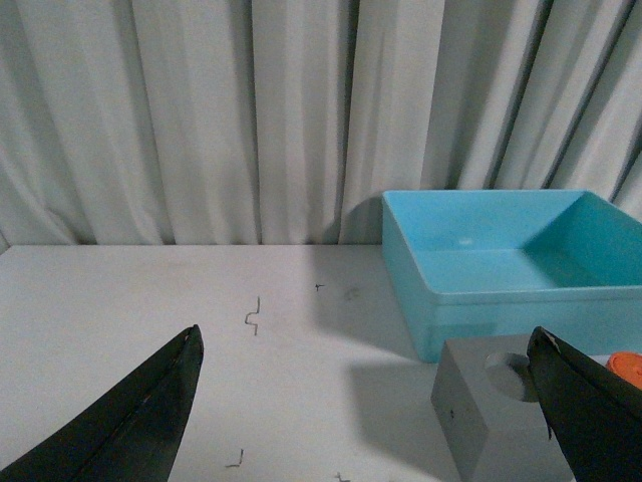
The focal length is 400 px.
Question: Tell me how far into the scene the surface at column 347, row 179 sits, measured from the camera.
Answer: 562 millimetres

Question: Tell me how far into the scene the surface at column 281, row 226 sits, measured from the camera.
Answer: 613 millimetres

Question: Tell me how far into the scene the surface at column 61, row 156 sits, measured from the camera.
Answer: 543 millimetres

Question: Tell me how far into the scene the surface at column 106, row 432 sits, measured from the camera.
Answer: 65 millimetres

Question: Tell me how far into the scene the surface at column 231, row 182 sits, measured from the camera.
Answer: 567 millimetres

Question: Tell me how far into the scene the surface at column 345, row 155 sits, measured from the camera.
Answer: 551 millimetres

